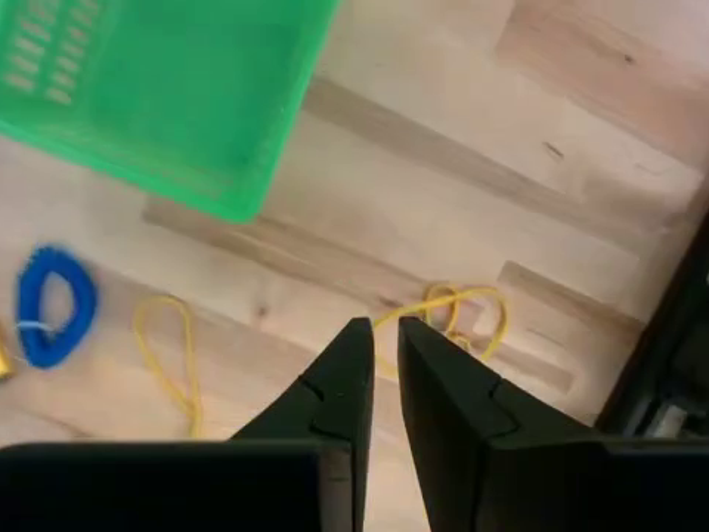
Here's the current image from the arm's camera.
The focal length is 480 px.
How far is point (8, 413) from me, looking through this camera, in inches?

9.8in

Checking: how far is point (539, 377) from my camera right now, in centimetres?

27.8cm

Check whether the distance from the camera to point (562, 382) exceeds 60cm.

No

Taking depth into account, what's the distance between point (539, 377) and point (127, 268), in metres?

0.234m

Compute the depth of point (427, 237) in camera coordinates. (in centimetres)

25.5cm

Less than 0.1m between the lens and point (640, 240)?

No

